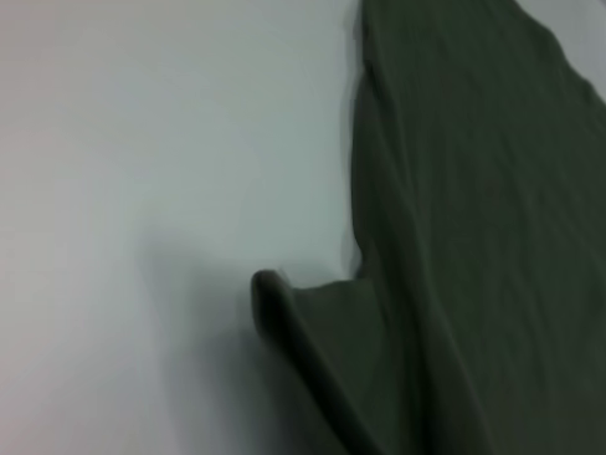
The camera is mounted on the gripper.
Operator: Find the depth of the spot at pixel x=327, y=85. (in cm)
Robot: 35.1 centimeters.
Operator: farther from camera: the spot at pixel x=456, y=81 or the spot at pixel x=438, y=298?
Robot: The spot at pixel x=456, y=81.
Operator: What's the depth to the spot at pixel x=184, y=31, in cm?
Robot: 28.8 centimeters.
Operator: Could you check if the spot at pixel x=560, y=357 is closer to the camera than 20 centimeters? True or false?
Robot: False.
